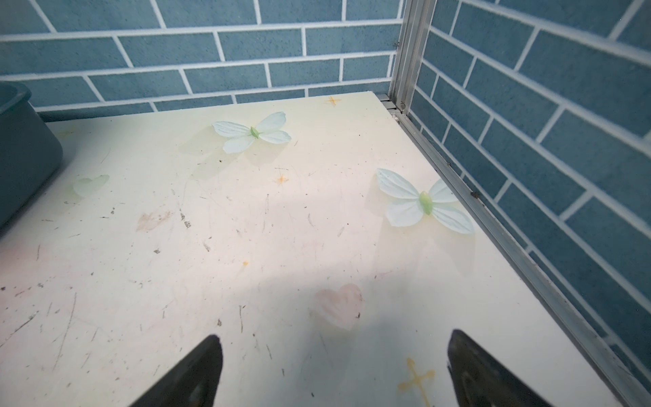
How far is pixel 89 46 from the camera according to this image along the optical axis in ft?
1.00

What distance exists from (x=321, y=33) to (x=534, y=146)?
1.071 ft

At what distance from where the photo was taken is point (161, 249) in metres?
0.20

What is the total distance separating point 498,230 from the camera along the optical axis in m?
0.27

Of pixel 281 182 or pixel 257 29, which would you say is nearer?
pixel 281 182

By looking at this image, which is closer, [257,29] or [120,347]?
[120,347]

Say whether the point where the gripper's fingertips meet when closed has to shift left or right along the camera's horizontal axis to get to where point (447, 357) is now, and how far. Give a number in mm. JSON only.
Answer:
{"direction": "right", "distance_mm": 80}

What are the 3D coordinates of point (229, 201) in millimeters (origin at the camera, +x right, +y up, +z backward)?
(-106, 11, -240)

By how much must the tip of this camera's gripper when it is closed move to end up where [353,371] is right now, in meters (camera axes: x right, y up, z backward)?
(0.016, -0.047, -0.056)

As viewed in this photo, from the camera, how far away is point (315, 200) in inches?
9.61

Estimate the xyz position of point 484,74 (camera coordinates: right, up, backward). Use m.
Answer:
(0.191, 0.162, -0.286)

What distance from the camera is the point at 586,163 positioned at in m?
0.20

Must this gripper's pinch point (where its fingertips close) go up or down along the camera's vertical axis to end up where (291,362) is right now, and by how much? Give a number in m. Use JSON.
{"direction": "down", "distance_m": 0.043}

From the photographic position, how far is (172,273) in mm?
189

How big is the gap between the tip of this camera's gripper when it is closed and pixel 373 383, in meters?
0.08

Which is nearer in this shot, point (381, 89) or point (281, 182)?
point (281, 182)

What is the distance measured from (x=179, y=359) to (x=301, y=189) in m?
0.17

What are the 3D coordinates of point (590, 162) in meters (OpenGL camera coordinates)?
(0.227, 0.042, -0.200)

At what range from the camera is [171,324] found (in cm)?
16.5

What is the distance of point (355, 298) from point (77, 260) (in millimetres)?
237

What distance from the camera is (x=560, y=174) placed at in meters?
0.22

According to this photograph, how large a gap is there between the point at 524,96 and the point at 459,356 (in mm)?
282

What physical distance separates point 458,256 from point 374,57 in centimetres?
35.9

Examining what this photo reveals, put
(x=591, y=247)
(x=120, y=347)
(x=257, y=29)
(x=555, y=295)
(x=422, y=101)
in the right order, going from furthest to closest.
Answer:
(x=422, y=101) → (x=257, y=29) → (x=555, y=295) → (x=591, y=247) → (x=120, y=347)

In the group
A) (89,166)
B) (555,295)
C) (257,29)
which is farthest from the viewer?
(257,29)

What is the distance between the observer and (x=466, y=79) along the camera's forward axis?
314 mm

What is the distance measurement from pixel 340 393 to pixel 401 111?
1.409ft
